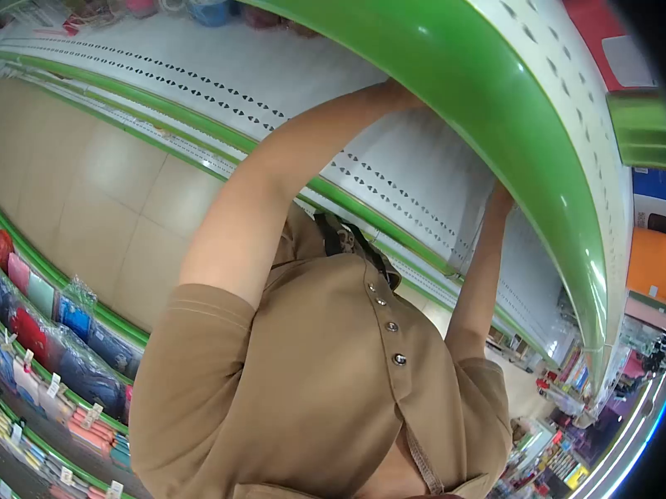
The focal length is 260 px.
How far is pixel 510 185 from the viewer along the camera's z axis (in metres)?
0.074

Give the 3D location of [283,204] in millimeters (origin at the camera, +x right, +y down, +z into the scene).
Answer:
(-47, -43, 235)

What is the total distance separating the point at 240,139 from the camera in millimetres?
314

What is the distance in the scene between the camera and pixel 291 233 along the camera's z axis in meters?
0.404

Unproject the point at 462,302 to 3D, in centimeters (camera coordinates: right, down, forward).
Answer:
(22.1, 8.8, 38.8)

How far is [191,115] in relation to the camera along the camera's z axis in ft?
0.931

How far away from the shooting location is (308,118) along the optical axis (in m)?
0.235

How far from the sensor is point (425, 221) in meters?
0.411

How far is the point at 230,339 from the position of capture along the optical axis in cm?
14.1

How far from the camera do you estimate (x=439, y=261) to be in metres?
0.433

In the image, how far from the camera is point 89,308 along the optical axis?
88.6cm

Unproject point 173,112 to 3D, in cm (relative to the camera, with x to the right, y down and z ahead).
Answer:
(-22.4, -20.1, 27.6)
